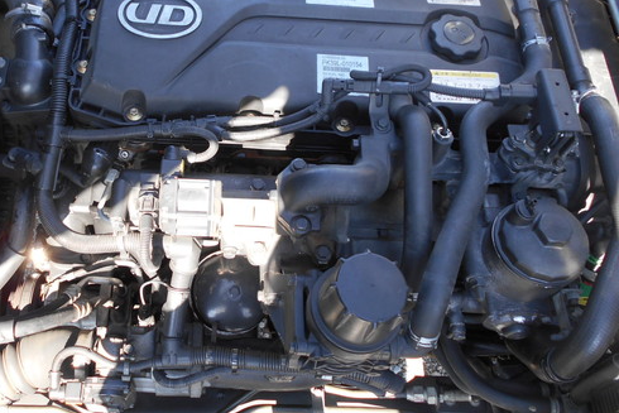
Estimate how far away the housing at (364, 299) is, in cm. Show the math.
Opposite edges: (358, 253), (358, 359)
True span ≈ 15.2 cm
Apparent span = 359 − 253 = 106 px
Focal length ≈ 700 px
Distance = focal length × true span ÷ apparent span = 700 × 15.2 ÷ 106 = 100.4 cm
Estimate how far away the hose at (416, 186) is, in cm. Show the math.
Opposite edges: (407, 104), (415, 290)
True span ≈ 26.1 cm
Apparent span = √((415 − 407)² + (290 − 104)²) = 186 px
Distance = focal length × true span ÷ apparent span = 700 × 26.1 ÷ 186 = 98.2 cm
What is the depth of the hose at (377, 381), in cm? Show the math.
Opposite edges: (342, 376), (405, 385)
True span ≈ 9.9 cm
Apparent span = √((405 − 342)² + (385 − 376)²) = 64 px
Distance = focal length × true span ÷ apparent span = 700 × 9.9 ÷ 64 = 108.3 cm
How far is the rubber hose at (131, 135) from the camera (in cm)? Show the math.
Opposite edges: (64, 129), (215, 156)
True span ≈ 21.5 cm
Apparent span = √((215 − 64)² + (156 − 129)²) = 153 px
Distance = focal length × true span ÷ apparent span = 700 × 21.5 ÷ 153 = 98.4 cm
